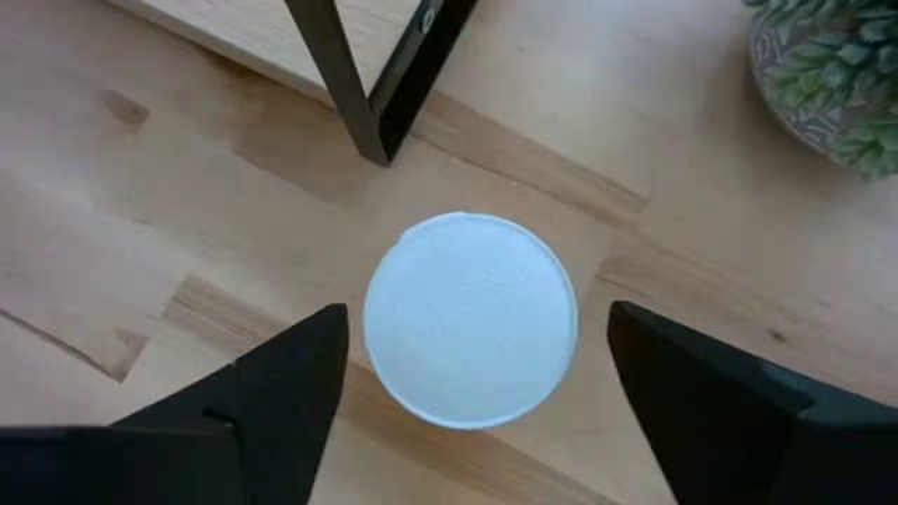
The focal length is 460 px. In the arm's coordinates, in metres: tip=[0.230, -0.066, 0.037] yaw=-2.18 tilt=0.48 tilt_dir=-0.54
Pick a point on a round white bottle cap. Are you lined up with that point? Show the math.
Round white bottle cap: pixel (470, 337)
Spot straight below the gripper: (491, 326)
Error right in the picture ≈ -0.005 m
Error up in the picture ≈ -0.003 m
Picture right, in the arm's axes = (cos(yaw), sin(yaw)) = (cos(-2.18), sin(-2.18)) = (-0.572, -0.820)
Picture up, in the arm's axes = (-sin(yaw), cos(yaw)) = (0.820, -0.572)
Move = error right * picture right + error up * picture up = -0.005 * (-0.572, -0.820) + (-0.003) * (0.820, -0.572) = (0.000, 0.006) m
New position = tip + move = (0.230, -0.066) + (0.000, 0.006) = (0.230, -0.060) m
Length of the move = sqrt(0.000^2 + 0.006^2) = 0.006 m
Lined up (within 0.02 m)? 0.006 < 0.02, so yes
